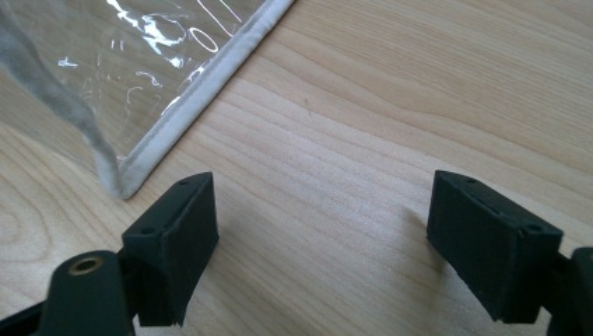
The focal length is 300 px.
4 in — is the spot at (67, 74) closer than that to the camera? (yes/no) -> no
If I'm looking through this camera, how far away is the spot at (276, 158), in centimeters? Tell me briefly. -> From the viewpoint of this photo, the spot at (276, 158) is 12.3 cm away.
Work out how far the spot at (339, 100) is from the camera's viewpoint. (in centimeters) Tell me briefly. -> The range from the camera to the spot at (339, 100) is 13.7 cm.
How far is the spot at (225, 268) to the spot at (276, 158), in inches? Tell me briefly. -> The spot at (225, 268) and the spot at (276, 158) are 1.8 in apart.
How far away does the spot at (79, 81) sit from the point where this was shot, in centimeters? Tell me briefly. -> The spot at (79, 81) lies at roughly 14.2 cm from the camera.
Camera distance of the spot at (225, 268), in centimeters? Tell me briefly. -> From where the picture was taken, the spot at (225, 268) is about 10.3 cm away.
